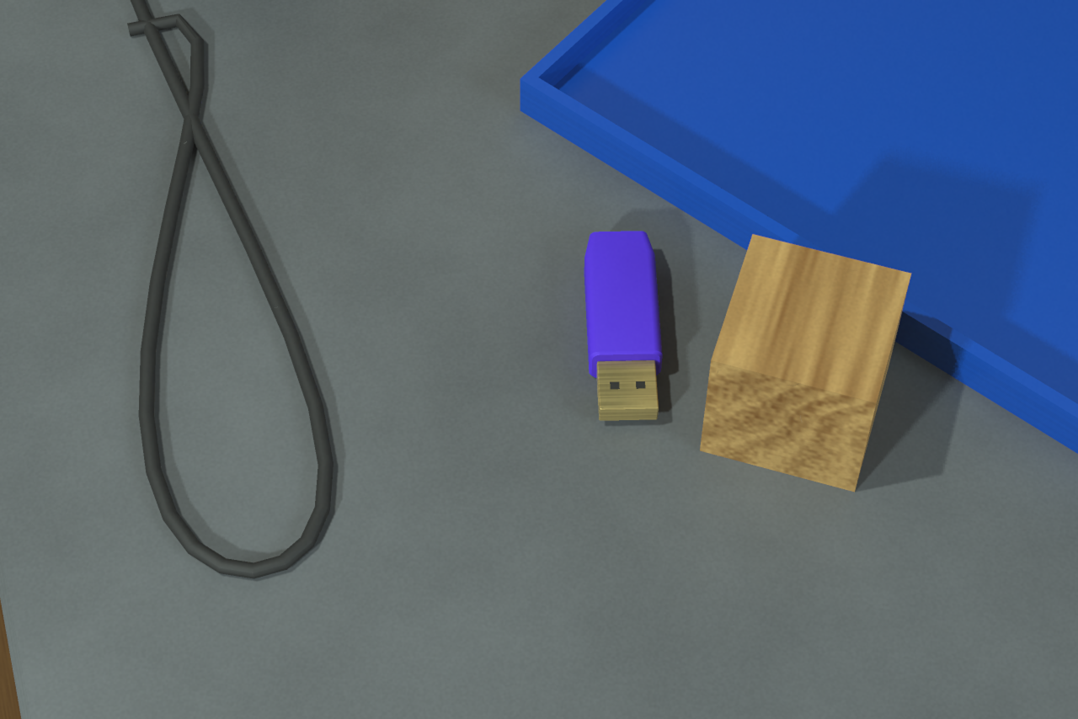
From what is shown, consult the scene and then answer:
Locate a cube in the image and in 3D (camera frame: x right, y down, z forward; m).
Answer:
(802, 361), at (0.050, 0.000, 0.401)

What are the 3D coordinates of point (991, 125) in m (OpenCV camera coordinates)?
(0.102, -0.053, 0.474)

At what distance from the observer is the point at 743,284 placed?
0.412 metres

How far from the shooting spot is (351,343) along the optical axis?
1.452ft

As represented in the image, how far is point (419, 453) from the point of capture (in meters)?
0.427

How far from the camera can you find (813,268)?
0.414 m

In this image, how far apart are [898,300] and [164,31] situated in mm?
191

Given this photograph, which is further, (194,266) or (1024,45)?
(1024,45)

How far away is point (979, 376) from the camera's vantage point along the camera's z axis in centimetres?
43.2

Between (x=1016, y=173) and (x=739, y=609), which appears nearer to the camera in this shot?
(x=739, y=609)

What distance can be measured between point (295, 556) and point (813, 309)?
0.112 m

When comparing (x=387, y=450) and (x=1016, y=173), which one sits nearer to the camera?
(x=387, y=450)

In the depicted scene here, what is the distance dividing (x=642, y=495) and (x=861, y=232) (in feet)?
0.267

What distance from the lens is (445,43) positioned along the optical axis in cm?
49.2

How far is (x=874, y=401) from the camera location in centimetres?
39.6

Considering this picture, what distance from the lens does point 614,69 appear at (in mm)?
483

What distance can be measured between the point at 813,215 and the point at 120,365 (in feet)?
0.500

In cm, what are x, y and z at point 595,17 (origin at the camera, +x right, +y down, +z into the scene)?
(1.3, -7.9, 48.2)
